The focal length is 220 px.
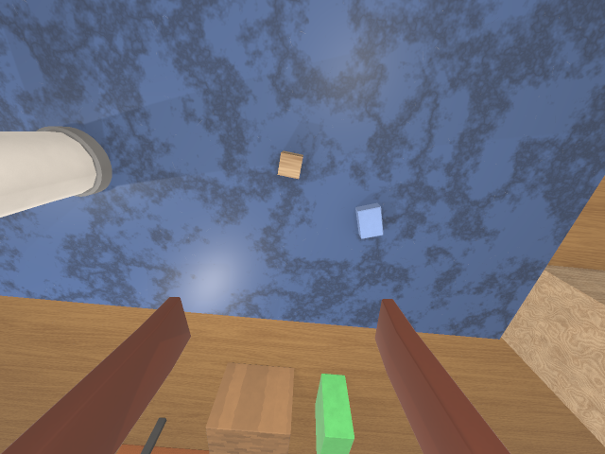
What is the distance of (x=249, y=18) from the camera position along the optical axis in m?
0.241

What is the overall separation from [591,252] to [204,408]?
2.648 metres

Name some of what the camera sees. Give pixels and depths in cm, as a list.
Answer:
- block (290,165): 27.5 cm

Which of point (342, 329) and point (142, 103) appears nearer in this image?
point (142, 103)

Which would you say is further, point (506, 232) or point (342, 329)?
point (342, 329)

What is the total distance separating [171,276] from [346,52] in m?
0.420

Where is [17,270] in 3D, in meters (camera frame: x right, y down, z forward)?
(-0.497, 0.075, 0.382)

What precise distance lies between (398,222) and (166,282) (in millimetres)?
402

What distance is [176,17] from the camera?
24.2 cm

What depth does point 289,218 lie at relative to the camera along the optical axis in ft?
1.096

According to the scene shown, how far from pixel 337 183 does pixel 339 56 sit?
0.148 m

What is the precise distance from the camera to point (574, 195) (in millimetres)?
311

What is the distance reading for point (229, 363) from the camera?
1.489 m

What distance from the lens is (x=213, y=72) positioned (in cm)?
26.1

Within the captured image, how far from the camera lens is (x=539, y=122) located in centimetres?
27.5

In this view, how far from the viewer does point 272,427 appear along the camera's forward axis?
1193mm

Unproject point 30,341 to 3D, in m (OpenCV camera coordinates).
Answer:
(-1.806, 0.763, 1.457)

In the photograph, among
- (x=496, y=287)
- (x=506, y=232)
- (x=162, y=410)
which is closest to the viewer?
(x=506, y=232)
